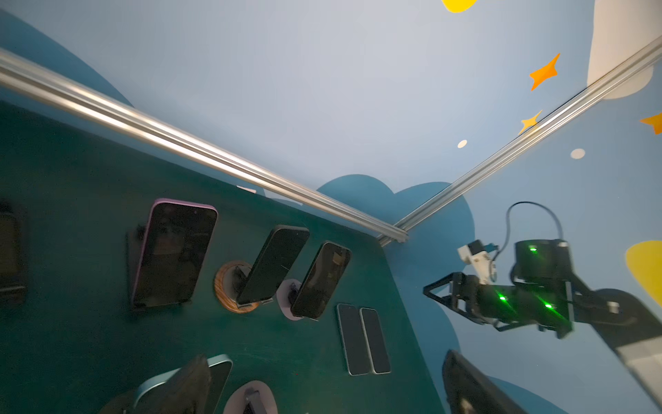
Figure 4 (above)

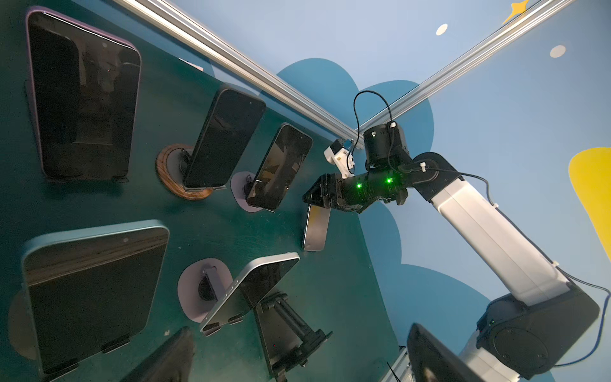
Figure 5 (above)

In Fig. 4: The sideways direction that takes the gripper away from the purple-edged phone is right.
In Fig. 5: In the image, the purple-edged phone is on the left.
